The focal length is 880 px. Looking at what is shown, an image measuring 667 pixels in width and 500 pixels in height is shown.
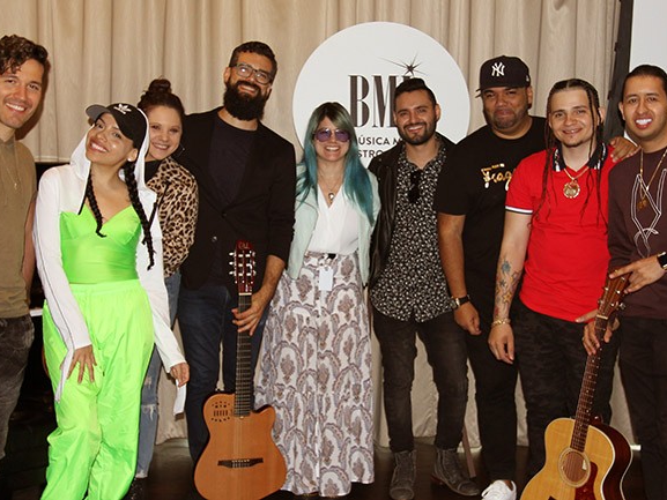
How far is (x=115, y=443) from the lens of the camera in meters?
3.16

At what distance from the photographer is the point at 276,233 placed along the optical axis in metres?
3.84

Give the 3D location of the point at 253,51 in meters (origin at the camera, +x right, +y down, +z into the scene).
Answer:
(-0.35, -0.87, 3.87)

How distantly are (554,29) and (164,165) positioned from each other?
7.60 ft

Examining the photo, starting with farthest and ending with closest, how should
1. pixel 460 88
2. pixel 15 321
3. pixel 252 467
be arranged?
pixel 460 88 → pixel 252 467 → pixel 15 321

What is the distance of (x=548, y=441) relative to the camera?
343cm

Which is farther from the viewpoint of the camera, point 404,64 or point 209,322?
point 404,64

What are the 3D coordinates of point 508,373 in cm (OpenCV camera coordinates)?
(77, 55, 386)

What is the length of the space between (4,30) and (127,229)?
6.68 feet

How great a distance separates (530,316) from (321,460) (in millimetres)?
1156

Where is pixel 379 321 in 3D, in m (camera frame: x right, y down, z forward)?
(0.21, 0.33, 4.00)

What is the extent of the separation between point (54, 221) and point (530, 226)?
6.04 feet

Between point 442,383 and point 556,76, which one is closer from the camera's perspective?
point 442,383

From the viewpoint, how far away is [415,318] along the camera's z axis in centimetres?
393

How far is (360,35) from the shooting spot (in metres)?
4.59

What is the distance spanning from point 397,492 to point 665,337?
1462 mm

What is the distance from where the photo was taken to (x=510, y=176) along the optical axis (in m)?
3.77

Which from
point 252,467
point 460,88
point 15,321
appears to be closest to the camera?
point 15,321

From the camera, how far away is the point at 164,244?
12.3 feet

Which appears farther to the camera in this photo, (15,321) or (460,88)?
(460,88)

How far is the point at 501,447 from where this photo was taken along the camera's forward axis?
3.90 m

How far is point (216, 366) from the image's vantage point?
392 cm

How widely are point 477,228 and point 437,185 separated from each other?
10.2 inches
